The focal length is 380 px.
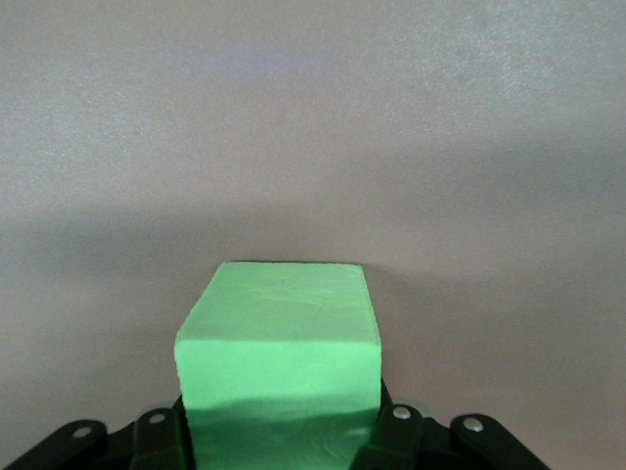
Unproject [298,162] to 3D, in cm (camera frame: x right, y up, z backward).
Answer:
(-0.7, 3.1, -15.8)

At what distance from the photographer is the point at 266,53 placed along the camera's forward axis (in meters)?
0.149

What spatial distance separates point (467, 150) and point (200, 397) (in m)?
0.135

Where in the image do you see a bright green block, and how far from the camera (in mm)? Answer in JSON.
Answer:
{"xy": [279, 343], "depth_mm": 104}

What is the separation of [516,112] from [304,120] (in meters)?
0.086

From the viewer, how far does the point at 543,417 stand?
18.5cm

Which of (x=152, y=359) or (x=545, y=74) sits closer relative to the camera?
(x=545, y=74)

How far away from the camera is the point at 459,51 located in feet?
0.485

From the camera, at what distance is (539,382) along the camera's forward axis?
180 millimetres

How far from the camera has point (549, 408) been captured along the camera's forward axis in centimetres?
18.4

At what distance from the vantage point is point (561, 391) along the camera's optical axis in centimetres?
18.1

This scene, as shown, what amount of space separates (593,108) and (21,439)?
310mm

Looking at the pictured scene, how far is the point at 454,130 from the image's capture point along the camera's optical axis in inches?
6.09

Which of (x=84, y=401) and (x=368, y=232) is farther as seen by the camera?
(x=84, y=401)

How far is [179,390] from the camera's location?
0.185 metres

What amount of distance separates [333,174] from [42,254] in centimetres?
13.6

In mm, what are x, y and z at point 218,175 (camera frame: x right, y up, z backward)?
(-41, 26, -160)

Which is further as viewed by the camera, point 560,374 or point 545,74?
point 560,374
